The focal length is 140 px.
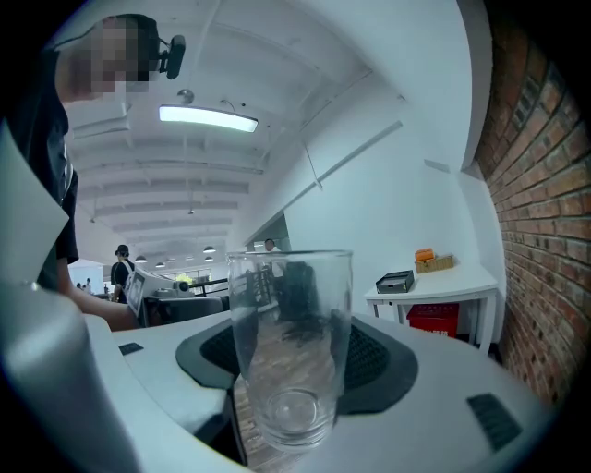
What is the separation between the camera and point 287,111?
163.4 centimetres

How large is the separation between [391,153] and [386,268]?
44.64 inches

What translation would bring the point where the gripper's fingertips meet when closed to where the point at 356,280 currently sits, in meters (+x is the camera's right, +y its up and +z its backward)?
(0.728, -0.460, -1.434)

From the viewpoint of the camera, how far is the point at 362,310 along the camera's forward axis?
1483 mm

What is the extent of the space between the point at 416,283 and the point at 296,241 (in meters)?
1.864

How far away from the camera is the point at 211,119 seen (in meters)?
1.219

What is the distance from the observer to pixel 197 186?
3.124 m

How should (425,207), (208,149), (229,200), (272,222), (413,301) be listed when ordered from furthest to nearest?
1. (229,200)
2. (272,222)
3. (208,149)
4. (425,207)
5. (413,301)

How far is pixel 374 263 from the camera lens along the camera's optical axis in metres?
1.353

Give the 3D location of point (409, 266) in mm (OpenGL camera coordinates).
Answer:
(1045, -270, -1066)

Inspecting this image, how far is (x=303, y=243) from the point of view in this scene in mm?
2276

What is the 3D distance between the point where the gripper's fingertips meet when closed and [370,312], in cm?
101.1

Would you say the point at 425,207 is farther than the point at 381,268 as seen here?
No

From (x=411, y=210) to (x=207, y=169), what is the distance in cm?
370.1

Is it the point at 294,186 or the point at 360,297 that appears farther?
the point at 294,186

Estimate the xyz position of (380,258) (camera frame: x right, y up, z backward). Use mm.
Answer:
(869, -216, -1296)

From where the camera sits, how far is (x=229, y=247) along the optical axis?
6.760 meters

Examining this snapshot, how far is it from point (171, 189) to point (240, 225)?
2583 mm

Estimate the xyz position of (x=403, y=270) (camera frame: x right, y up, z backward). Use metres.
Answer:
(1.012, -0.313, -1.115)

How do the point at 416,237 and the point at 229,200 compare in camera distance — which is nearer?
the point at 416,237

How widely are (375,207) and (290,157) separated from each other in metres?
1.696

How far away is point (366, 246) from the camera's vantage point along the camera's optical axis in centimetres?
142.2

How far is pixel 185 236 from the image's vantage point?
16.796ft

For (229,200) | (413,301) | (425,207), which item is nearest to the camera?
(413,301)

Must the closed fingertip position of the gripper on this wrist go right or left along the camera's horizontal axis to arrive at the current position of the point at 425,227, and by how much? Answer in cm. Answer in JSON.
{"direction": "right", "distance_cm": 110.6}

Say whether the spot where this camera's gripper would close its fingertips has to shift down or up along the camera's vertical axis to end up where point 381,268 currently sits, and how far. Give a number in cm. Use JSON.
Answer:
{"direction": "down", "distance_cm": 26.9}

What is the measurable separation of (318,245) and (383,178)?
1.207 metres
